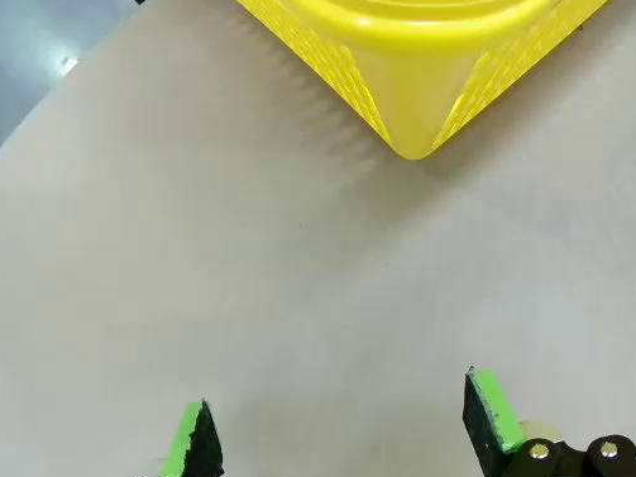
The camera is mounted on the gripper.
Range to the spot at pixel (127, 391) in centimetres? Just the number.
25.7
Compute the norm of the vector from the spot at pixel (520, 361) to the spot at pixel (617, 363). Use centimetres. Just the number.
6.2
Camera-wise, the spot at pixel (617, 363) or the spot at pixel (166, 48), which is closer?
spot at pixel (617, 363)
